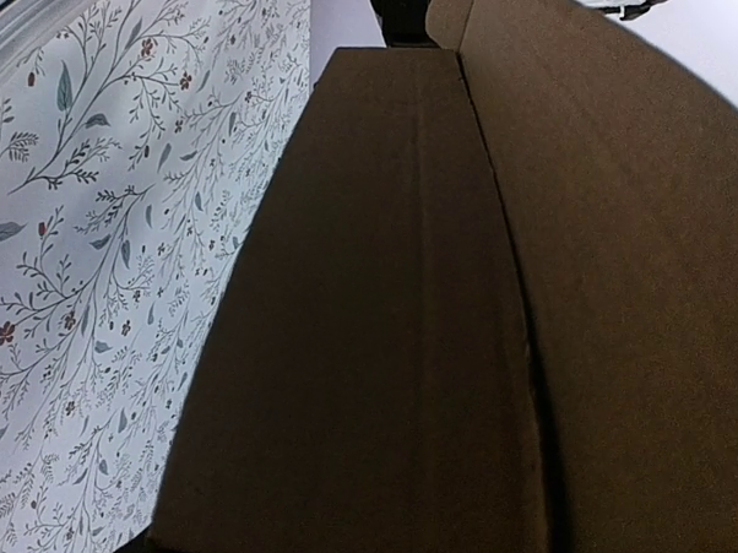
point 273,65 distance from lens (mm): 547
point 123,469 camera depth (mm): 421
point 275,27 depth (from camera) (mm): 498
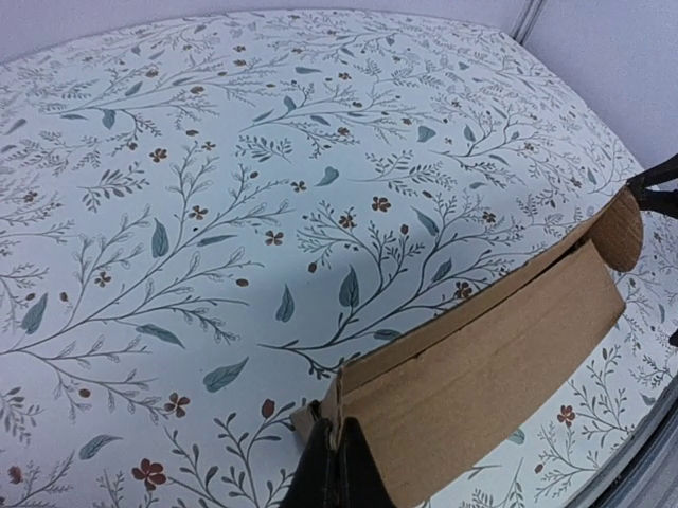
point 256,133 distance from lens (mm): 317
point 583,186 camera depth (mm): 376
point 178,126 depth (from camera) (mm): 308
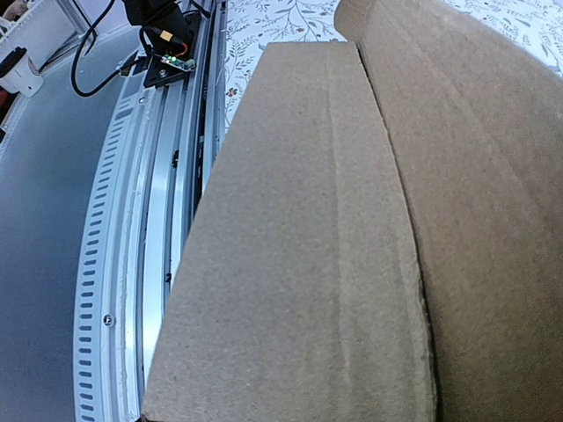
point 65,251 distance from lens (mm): 270
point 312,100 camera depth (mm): 97
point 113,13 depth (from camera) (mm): 502
